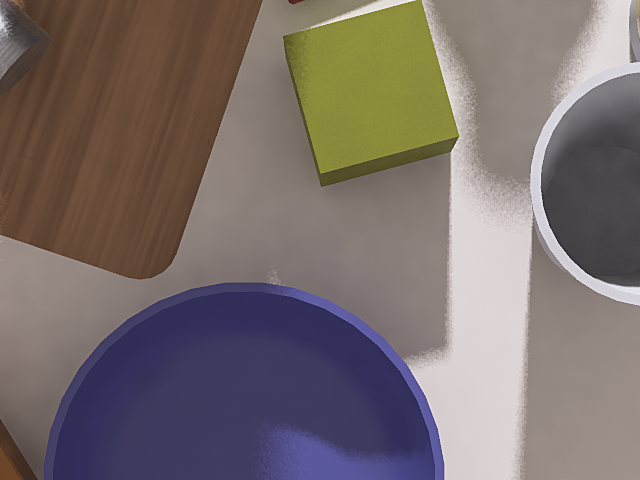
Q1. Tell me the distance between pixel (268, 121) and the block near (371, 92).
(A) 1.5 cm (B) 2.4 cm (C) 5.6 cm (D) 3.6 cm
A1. C

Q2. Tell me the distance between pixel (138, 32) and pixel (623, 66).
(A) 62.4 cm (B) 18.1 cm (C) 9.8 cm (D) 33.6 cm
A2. B

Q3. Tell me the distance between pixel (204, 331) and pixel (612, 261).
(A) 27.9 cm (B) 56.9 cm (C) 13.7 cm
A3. C

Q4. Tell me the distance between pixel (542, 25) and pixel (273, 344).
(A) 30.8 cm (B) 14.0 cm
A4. B

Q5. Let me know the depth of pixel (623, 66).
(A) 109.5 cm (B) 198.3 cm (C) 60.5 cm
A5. C

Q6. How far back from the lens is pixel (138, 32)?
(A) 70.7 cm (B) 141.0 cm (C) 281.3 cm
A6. A

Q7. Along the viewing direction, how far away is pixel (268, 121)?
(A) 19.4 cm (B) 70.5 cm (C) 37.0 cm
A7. B

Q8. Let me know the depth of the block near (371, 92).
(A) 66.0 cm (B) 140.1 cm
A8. A

